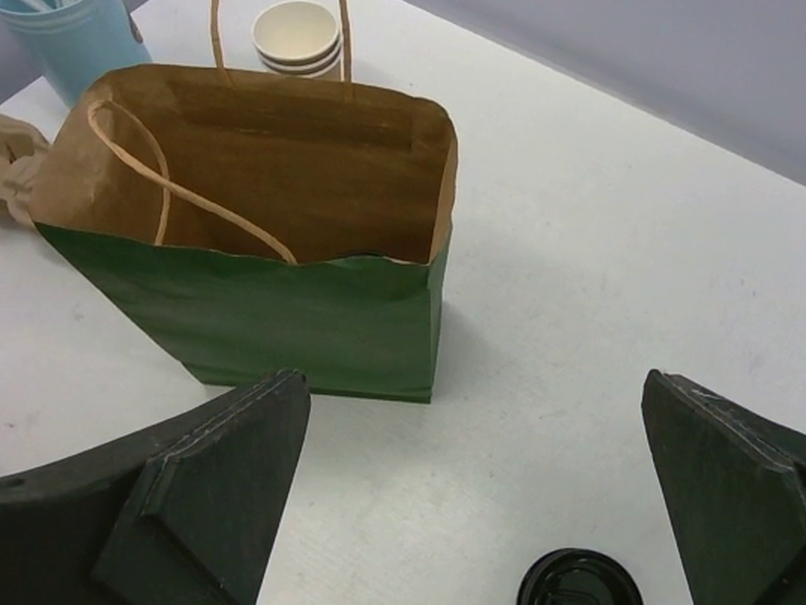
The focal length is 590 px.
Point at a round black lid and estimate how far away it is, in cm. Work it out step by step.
Pixel: (577, 590)
Edges: (520, 592), (638, 592)
Size in pixels = 638 - 520 = 118 px
Physical size ≈ 8.7 cm
Depth = focal length * physical size / size in pixels = 590 * 8.7 / 118 = 43.5 cm
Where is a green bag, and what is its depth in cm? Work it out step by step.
Pixel: (326, 296)
Edges: (46, 159), (453, 193)
Size in pixels = sqrt((453 - 46)^2 + (193 - 159)^2) = 408 px
Physical size ≈ 22.6 cm
Depth = focal length * physical size / size in pixels = 590 * 22.6 / 408 = 32.7 cm
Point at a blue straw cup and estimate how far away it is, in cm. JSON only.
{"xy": [83, 41], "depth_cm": 57.9}
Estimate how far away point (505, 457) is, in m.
0.518
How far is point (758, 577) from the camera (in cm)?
8.4
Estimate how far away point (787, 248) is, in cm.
64.5
